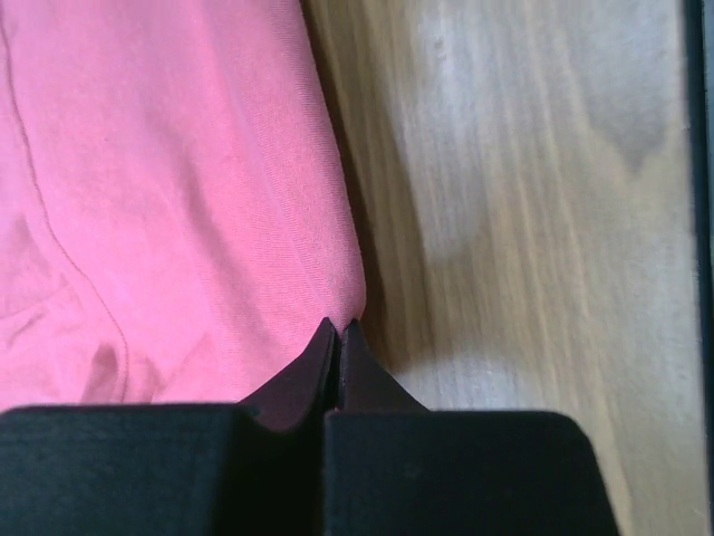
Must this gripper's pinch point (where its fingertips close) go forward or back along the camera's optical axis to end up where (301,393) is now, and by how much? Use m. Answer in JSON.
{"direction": "back", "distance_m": 0.064}

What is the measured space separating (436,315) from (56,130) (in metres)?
0.22

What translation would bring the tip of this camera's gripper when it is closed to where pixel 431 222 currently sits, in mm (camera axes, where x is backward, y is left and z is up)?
(-25, -35, 39)

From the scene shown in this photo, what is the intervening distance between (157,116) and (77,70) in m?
0.06

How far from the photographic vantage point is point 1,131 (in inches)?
9.78

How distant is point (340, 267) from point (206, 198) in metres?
0.08

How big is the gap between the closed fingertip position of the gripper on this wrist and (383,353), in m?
0.05

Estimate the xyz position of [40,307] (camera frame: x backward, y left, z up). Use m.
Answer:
(-0.258, 0.191, -0.020)

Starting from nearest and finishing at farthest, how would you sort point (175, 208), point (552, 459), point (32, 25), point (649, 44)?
point (552, 459) < point (649, 44) < point (175, 208) < point (32, 25)

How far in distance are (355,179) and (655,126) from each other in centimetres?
10.7

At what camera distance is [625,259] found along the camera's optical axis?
0.489ft

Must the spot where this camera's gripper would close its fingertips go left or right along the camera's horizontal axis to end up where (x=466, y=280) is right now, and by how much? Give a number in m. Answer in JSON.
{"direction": "right", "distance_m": 0.049}

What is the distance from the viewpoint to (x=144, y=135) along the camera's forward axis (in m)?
0.21

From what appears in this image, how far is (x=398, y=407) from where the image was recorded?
0.261 feet

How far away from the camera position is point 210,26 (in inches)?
7.01

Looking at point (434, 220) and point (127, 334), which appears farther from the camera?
point (127, 334)

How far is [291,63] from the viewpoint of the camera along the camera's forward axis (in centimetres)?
16.4

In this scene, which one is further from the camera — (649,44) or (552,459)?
(649,44)

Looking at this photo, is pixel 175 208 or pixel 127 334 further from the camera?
pixel 127 334

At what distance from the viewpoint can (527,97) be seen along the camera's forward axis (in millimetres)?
153

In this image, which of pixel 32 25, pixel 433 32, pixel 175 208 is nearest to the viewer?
pixel 433 32

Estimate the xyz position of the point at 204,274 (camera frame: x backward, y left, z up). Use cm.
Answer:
(-19.9, 7.1, 0.0)

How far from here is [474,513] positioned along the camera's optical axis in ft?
0.10

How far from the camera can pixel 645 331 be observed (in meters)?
0.15

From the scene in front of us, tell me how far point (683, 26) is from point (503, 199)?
0.07 metres

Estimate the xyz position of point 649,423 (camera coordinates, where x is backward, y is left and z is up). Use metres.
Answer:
(-0.155, -0.104, -0.054)

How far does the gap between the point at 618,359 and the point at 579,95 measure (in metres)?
0.09
